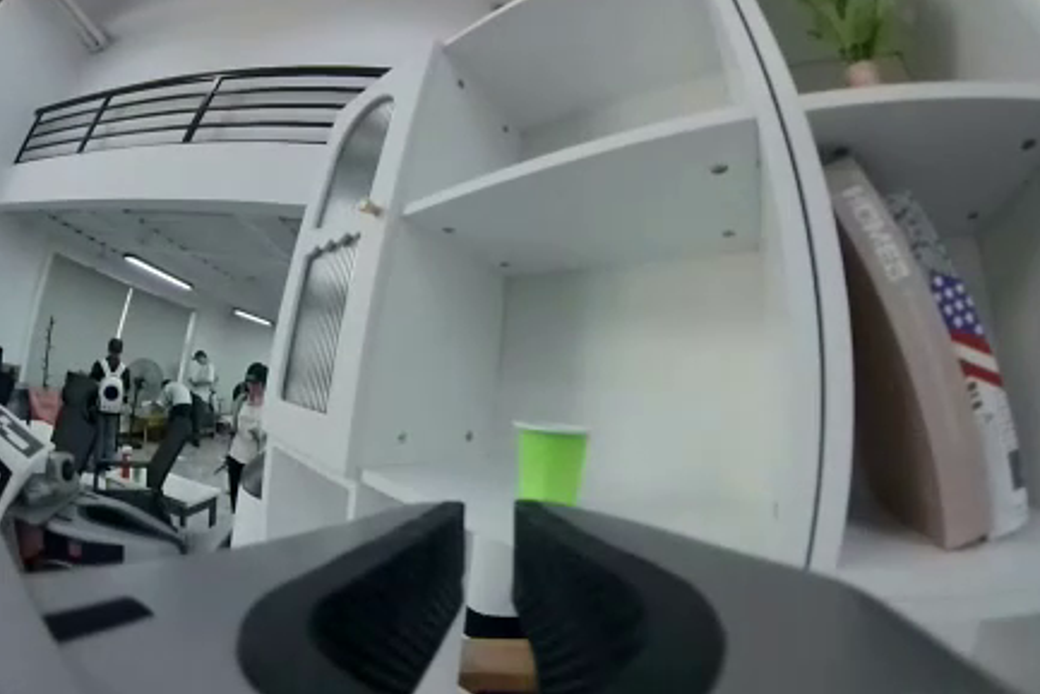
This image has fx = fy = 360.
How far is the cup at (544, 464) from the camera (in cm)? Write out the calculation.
Actual size ~ 5.9 cm
Edges: (517, 462), (584, 467)
Size in the image = sqrt((584 - 517)**2 + (467 - 462)**2) = 67 px
Depth = focal length * actual size / size in the image = 360 * 5.9 / 67 = 31.7 cm
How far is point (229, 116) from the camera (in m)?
2.352
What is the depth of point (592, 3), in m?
0.405
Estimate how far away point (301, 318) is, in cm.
55.1
